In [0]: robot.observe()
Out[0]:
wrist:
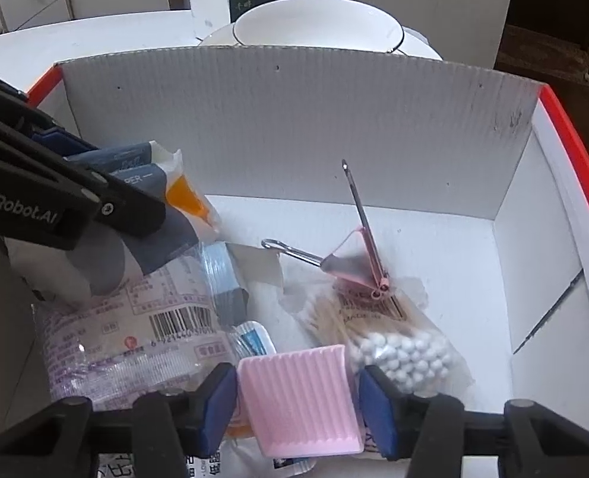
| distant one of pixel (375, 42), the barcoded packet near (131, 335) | Pixel (375, 42) |
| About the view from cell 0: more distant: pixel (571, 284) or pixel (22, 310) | Pixel (22, 310) |
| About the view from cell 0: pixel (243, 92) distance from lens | 233 millimeters |
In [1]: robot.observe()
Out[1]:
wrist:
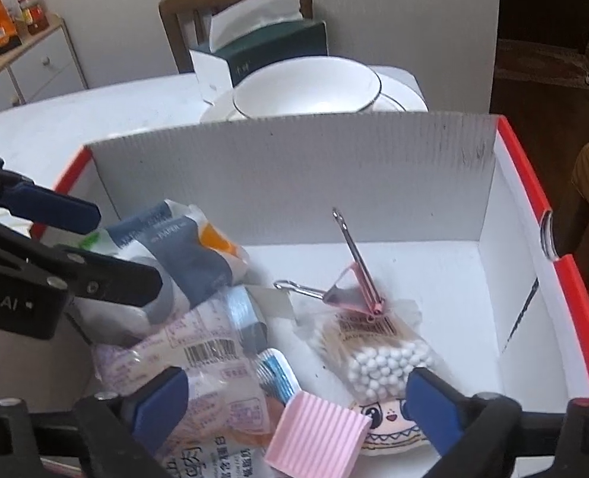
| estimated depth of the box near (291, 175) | 293 millimeters |
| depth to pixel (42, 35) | 1079 millimeters |
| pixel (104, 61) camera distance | 1278 millimeters |
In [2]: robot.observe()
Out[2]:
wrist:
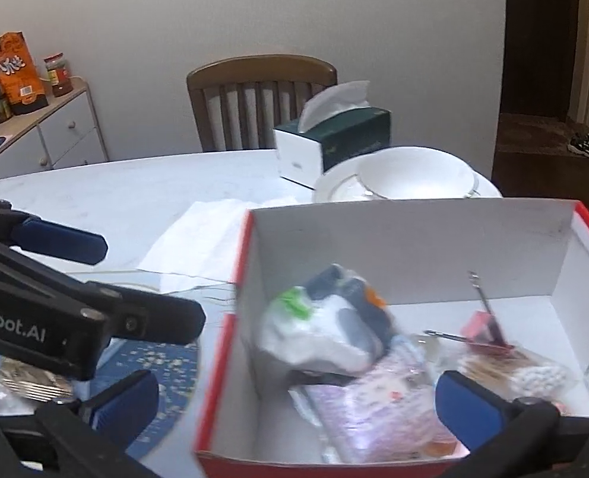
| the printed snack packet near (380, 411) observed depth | 234 millimeters |
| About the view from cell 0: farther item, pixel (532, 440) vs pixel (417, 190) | Pixel (417, 190) |
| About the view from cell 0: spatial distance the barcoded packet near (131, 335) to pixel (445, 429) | 118 millimeters |
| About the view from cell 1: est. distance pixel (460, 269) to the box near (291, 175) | 135 millimeters |
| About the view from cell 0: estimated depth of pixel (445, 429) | 77 millimeters |
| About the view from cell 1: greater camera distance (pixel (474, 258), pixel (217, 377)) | Pixel (474, 258) |
